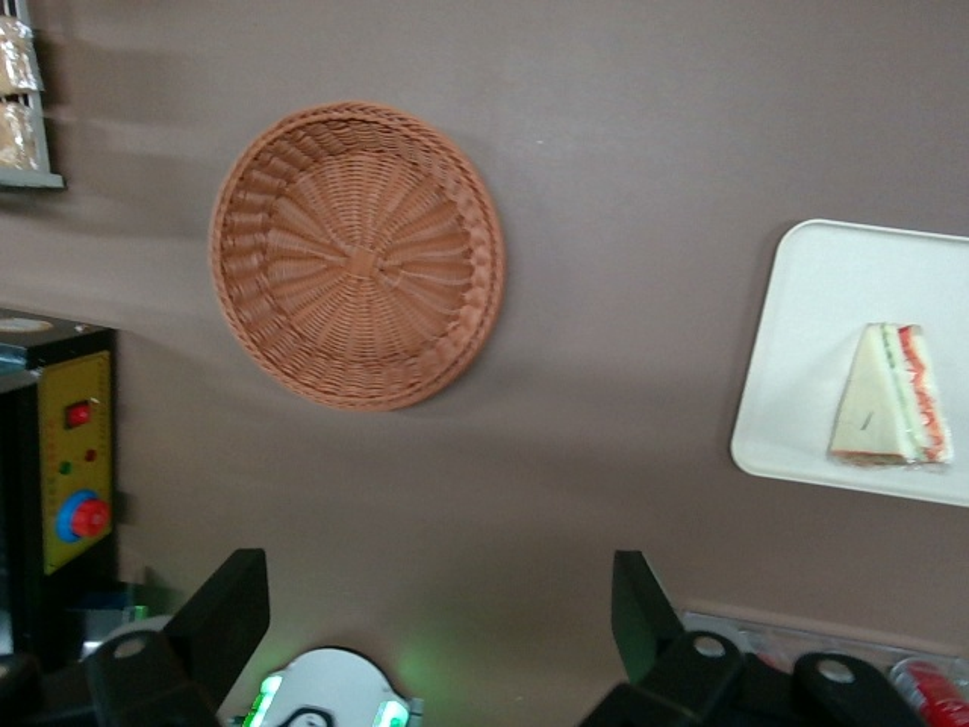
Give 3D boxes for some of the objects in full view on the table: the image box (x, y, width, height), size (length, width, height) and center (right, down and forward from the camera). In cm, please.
brown wicker basket: [210, 103, 296, 307]; [28.4, 28.3, 5.8]; [-12.2, -10.1, 59.4] cm

